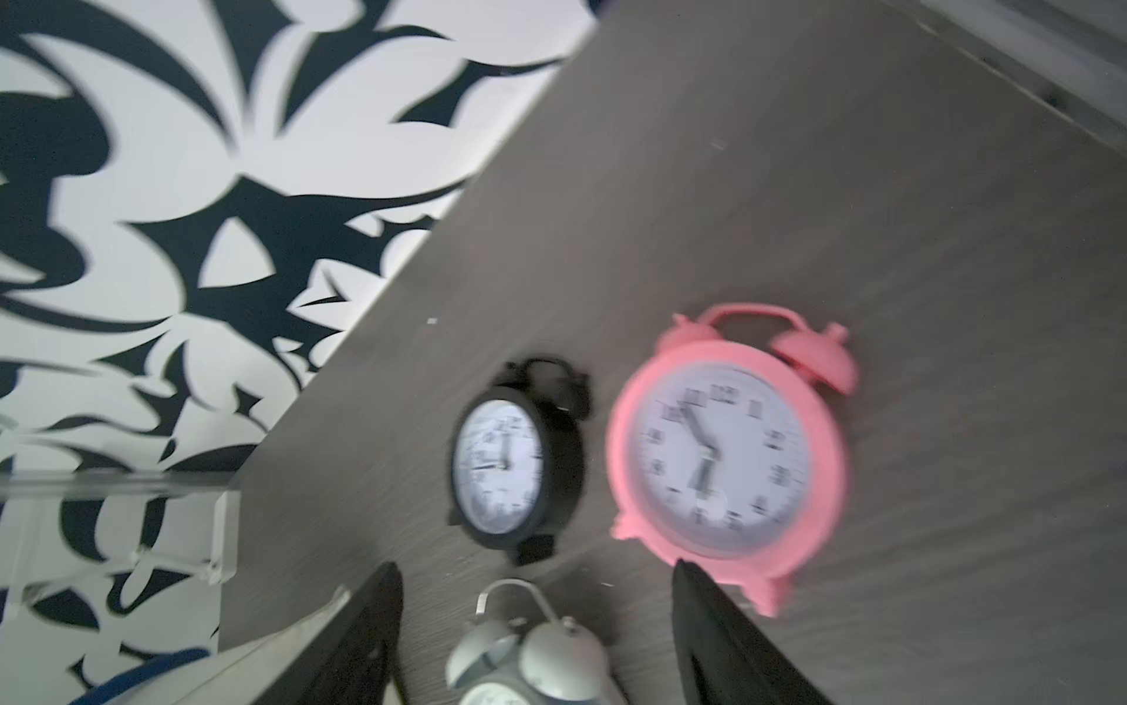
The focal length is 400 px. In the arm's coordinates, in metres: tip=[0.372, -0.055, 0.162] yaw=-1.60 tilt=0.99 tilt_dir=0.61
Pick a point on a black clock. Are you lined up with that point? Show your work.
Black clock: at (508, 463)
Spot straight below the gripper: (727, 531)
Gap right in the picture ≈ -0.140 m
Gap up in the picture ≈ 0.029 m
Picture right, in the arm's axes = (cos(yaw), sin(yaw)) = (cos(-1.60), sin(-1.60)) = (-0.029, -1.000)
Picture up, in the arm's axes = (-sin(yaw), cos(yaw)) = (1.000, -0.029)
Move = gap right × picture right + gap up × picture up = -0.140 × (-0.029, -1.000) + 0.029 × (1.000, -0.029) = (0.033, 0.139) m
New position = tip + move = (0.372, -0.055) + (0.033, 0.139) = (0.405, 0.084) m
Distance to move = √(0.033² + 0.139²) = 0.143 m
Lined up (within 0.02 m)? 0.143 ≥ 0.02, so no
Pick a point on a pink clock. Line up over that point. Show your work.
Pink clock: at (724, 452)
Spot straight below the gripper: (727, 531)
Gap right in the picture ≈ 0.002 m
Gap up in the picture ≈ 0.032 m
Picture right, in the arm's axes = (cos(yaw), sin(yaw)) = (cos(-1.60), sin(-1.60)) = (-0.029, -1.000)
Picture up, in the arm's axes = (-sin(yaw), cos(yaw)) = (1.000, -0.029)
Move = gap right × picture right + gap up × picture up = 0.002 × (-0.029, -1.000) + 0.032 × (1.000, -0.029) = (0.032, -0.003) m
New position = tip + move = (0.372, -0.055) + (0.032, -0.003) = (0.404, -0.058) m
Distance to move = √(0.032² + (-0.003)²) = 0.032 m
Lined up before the move (within 0.02 m)? 0.032 ≥ 0.02, so no
